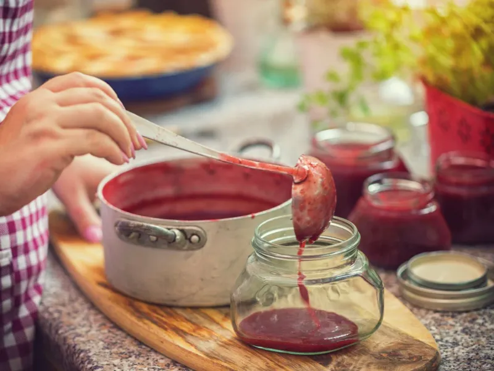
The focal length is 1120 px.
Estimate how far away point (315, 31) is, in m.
1.392
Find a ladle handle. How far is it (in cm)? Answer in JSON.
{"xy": [204, 150], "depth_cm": 82.1}
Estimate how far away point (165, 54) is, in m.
1.478
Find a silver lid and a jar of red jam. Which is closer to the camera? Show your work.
Silver lid: pixel (447, 271), depth ≈ 94.1 cm
Jar of red jam: pixel (306, 290), depth ≈ 82.8 cm
Comparison: 82.8 < 94.1
Answer: jar of red jam
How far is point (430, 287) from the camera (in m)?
0.921
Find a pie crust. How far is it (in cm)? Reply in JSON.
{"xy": [130, 44], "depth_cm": 151.8}
